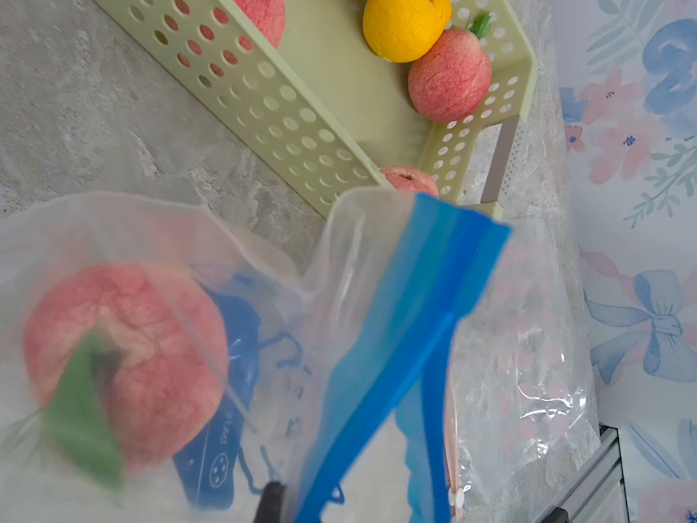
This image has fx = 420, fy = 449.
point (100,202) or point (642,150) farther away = point (642,150)
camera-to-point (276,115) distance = 228 mm
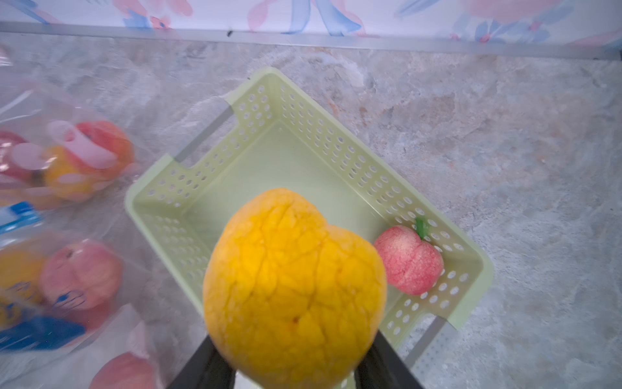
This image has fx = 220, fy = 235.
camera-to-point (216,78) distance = 349 mm
